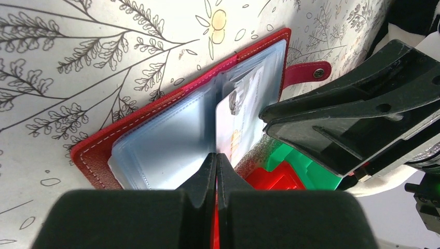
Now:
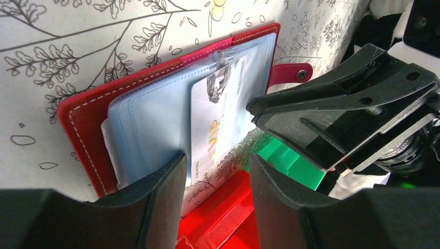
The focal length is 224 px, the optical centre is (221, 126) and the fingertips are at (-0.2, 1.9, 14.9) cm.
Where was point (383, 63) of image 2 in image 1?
[410, 61]
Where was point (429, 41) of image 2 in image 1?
out of view
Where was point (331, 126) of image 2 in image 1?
[348, 132]
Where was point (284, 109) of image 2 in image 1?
[294, 119]
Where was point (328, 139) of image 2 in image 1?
[343, 146]
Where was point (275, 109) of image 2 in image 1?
[285, 119]
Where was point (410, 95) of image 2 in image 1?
[436, 101]
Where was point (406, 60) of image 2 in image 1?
[436, 58]
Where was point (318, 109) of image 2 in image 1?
[330, 118]
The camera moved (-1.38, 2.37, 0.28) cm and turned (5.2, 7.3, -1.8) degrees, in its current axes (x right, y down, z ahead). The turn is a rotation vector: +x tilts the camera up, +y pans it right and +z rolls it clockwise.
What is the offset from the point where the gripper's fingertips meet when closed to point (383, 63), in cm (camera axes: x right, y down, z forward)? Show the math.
Same point in image 1: (410, 61)
Lens distortion: small
Without the rotation = (410, 61) rotated by (-5.2, -7.3, 1.8) degrees = (364, 92)
Shift in y = 92 − 63 = 29 px
Pixels from centre = 92 − 126 = -34 px
Depth = (focal length × move down − pixels from centre × move ahead) / shift = (224 × 2.37 − (-34) × 0.28) / 29 = (530.88 − (-9.52)) / 29 = 540.4 / 29 = 18.6 cm
Right of the camera ≈ 13.6 cm
Down from the camera ≈ -5.4 cm
From the fingertips = (right, down, depth) − fingertips = (13.6, -5.4, 18.6) − (-0.2, 1.9, 14.9) = (13.8, -7.3, 3.7) cm
Between the fingers? no
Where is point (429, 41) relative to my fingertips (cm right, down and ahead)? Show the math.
Same point in image 1: out of view, so can't triangulate
Depth by eye ≈ 17.6 cm
Right of the camera ≈ 16.6 cm
Down from the camera ≈ -6.8 cm
From the fingertips = (right, down, depth) − fingertips = (16.6, -6.8, 17.6) − (-0.2, 1.9, 14.9) = (16.8, -8.7, 2.7) cm
Between the fingers? no
